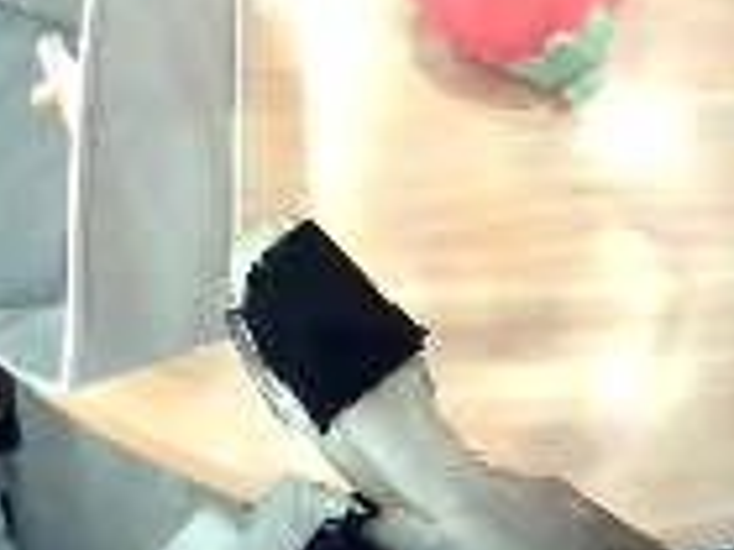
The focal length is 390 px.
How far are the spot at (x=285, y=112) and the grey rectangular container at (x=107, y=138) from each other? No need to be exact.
approx 15 cm
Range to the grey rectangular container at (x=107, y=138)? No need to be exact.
Looks like 18 cm.
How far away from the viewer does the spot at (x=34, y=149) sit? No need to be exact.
Roughly 30 cm from the viewpoint.
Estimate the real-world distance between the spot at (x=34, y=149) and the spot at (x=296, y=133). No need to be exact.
Roughly 28 cm.
